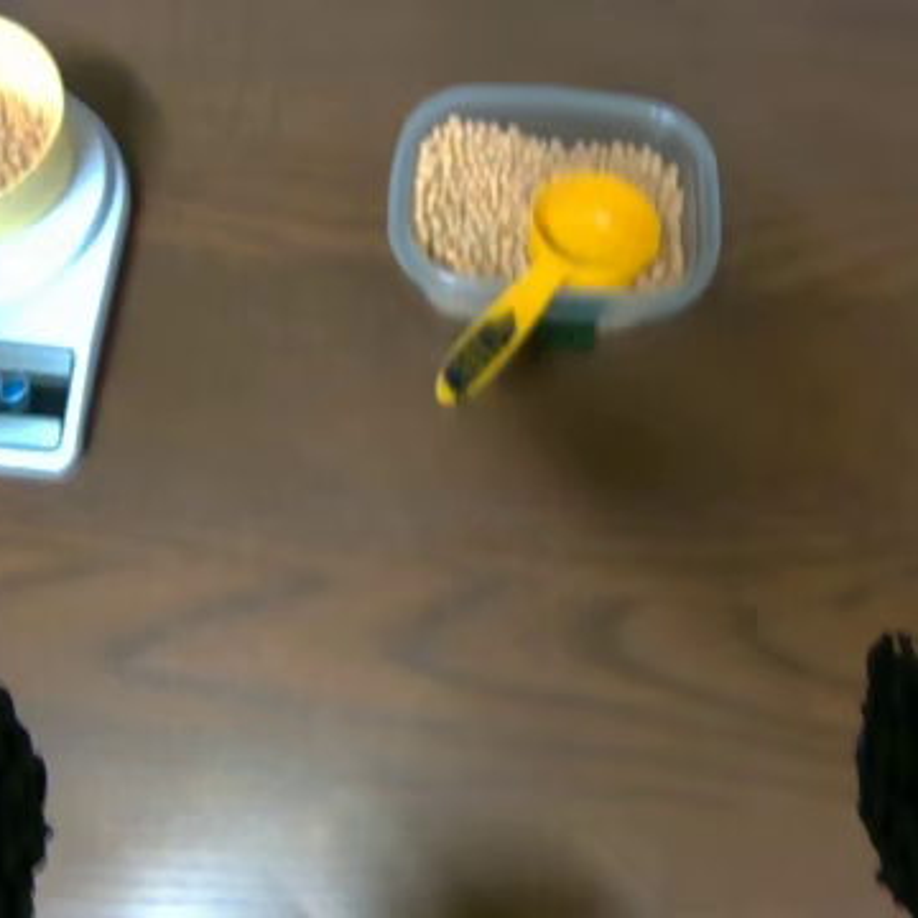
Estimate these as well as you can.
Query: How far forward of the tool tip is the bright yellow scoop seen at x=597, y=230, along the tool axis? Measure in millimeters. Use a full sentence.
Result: The forward offset of the bright yellow scoop seen at x=597, y=230 from the gripper's fingertips along the gripper's pointing direction is 339 mm.
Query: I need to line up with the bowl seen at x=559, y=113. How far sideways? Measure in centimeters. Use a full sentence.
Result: The side-to-side move that centers the gripper on the bowl seen at x=559, y=113 is 7 cm right.
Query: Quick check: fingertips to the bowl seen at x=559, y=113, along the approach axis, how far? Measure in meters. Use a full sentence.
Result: In the pointing direction, the distance still to close between the jaws and the bowl seen at x=559, y=113 is 0.38 m.
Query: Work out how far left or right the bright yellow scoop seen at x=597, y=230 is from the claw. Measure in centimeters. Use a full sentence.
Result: Laterally, the bright yellow scoop seen at x=597, y=230 lies away from the gripper tips by 8 cm right.
